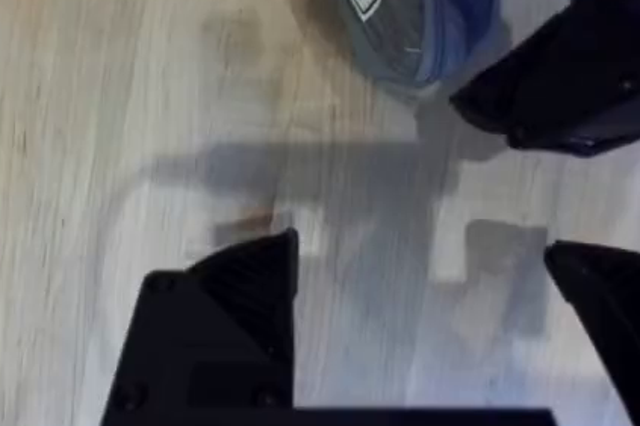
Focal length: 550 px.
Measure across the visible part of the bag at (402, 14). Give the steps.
Actual size ~ 7.6 cm
Opposite edges: (342, 14), (490, 14)
Size in pixels = 490 - 342 = 148 px
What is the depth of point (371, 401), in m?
0.311
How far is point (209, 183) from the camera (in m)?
0.311
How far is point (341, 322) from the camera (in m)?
0.310
